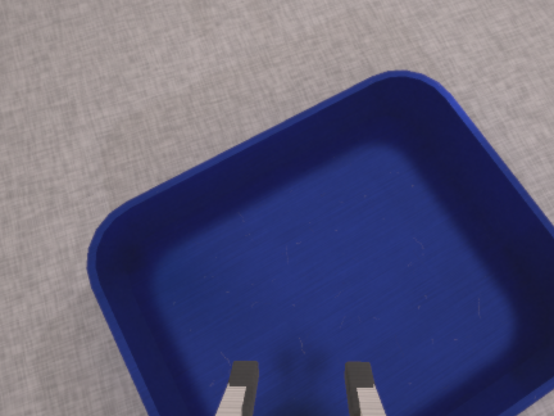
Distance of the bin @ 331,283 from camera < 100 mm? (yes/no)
no
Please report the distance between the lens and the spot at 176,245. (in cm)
30.1 cm
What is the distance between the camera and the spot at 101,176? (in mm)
326 mm
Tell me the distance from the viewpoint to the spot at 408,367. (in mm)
264 mm
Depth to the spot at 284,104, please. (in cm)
33.8 cm
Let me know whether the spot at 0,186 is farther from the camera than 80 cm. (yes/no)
no
